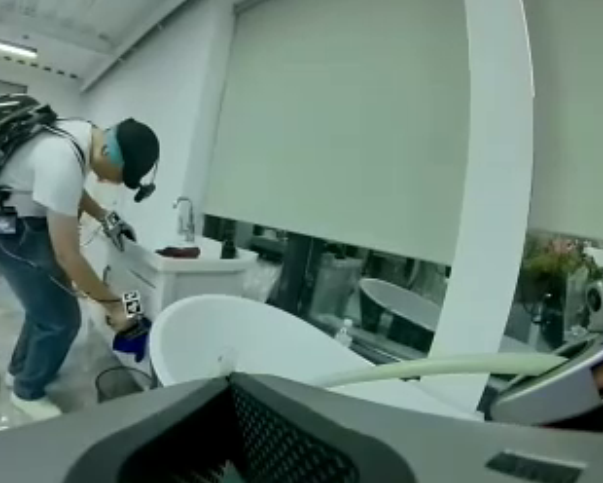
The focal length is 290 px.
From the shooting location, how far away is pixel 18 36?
7.082 ft

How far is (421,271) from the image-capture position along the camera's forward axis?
66.93 inches

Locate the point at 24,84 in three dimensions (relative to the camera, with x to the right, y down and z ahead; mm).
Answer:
(-4363, -2581, 3031)

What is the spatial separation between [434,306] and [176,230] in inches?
60.75

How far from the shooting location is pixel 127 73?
2.782 metres

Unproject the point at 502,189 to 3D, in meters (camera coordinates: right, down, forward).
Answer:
(0.644, -0.153, 0.875)

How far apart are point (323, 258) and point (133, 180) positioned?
1194mm

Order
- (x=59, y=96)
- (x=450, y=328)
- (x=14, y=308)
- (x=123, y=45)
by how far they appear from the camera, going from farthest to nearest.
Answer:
(x=59, y=96), (x=123, y=45), (x=14, y=308), (x=450, y=328)

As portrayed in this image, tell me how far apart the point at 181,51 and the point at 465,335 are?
2629 mm

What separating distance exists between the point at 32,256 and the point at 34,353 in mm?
416

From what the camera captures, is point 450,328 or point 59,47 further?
point 59,47

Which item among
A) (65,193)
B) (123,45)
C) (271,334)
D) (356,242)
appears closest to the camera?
(65,193)

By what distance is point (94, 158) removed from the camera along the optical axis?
848mm

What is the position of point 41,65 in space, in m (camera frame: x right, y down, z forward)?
(-4.092, -2.924, 3.108)

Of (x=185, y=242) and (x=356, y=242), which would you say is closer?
(x=356, y=242)

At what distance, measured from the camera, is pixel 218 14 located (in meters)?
1.771

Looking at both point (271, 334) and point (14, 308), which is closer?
point (271, 334)

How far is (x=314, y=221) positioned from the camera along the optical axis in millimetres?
1434

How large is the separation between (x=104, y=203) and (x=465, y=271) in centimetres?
276.0

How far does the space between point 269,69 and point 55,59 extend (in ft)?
13.768

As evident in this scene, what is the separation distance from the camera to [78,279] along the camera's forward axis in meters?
0.824

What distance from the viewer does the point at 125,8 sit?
218.8cm

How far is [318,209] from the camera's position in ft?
4.663
